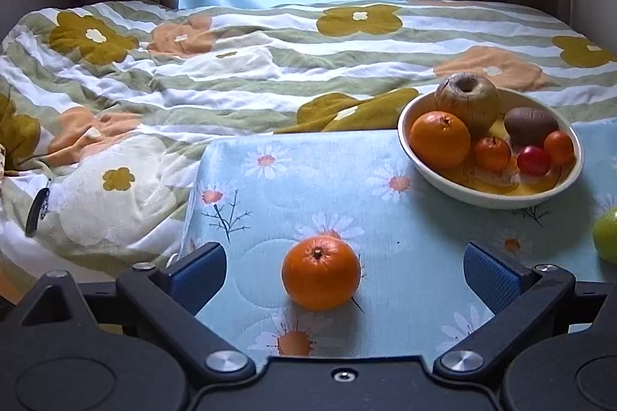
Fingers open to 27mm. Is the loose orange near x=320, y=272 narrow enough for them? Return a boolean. False
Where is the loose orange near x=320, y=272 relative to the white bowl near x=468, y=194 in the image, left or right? left
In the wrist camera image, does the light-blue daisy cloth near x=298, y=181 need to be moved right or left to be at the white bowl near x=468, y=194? right
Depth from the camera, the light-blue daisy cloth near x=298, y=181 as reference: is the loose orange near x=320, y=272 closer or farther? closer
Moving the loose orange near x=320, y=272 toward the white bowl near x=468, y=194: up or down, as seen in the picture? up
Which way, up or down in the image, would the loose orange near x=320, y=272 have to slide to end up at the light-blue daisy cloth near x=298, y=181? up
